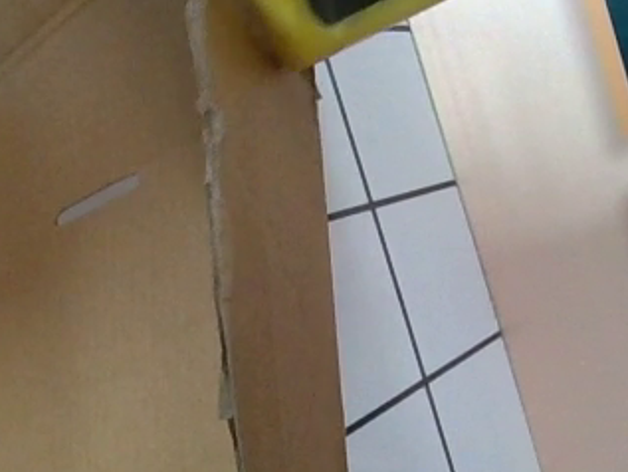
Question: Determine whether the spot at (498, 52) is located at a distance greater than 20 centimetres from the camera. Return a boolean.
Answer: true

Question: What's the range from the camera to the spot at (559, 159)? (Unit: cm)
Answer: Its depth is about 46.7 centimetres.

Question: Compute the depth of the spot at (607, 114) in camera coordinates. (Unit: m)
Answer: Approximately 0.449 metres.

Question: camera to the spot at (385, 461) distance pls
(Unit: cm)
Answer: The depth is 38.4 centimetres.

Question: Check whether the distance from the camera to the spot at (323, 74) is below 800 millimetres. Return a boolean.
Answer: true

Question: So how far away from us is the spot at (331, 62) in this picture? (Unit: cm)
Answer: It's 43.3 centimetres away.

